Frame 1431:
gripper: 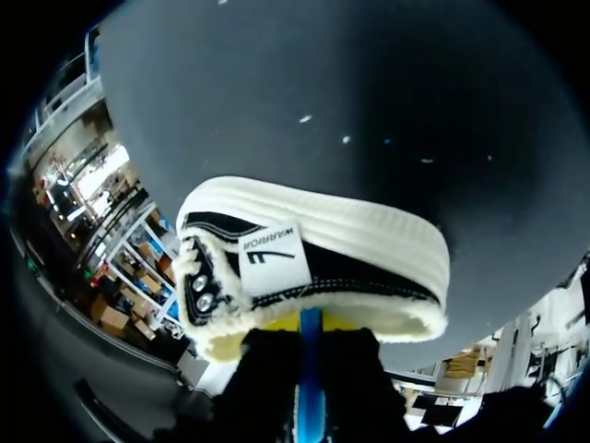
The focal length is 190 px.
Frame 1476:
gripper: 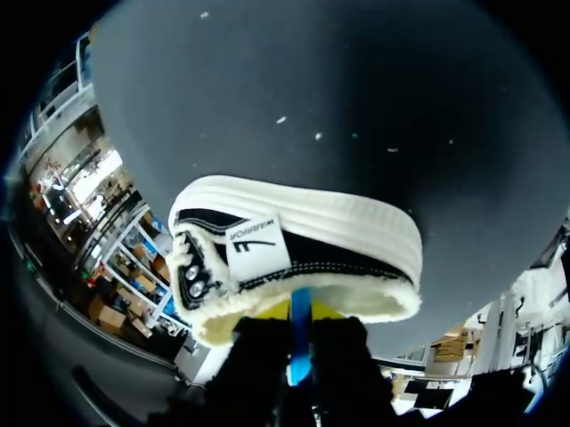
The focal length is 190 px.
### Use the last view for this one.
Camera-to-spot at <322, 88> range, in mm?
68 mm.

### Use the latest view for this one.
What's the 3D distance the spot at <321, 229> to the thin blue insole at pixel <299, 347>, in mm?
60 mm.

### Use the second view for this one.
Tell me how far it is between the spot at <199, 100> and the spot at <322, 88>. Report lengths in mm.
90 mm.

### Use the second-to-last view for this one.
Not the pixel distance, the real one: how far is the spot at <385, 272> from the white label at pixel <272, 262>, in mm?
52 mm.

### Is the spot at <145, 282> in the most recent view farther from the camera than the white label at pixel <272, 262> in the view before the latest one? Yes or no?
Yes.

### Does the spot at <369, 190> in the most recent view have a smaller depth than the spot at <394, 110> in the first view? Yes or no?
No.

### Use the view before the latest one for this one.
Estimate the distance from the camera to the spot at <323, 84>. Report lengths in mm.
65 mm.

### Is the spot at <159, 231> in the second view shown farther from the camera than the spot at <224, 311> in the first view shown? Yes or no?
Yes.

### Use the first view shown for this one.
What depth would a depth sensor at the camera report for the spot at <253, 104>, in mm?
86 mm.

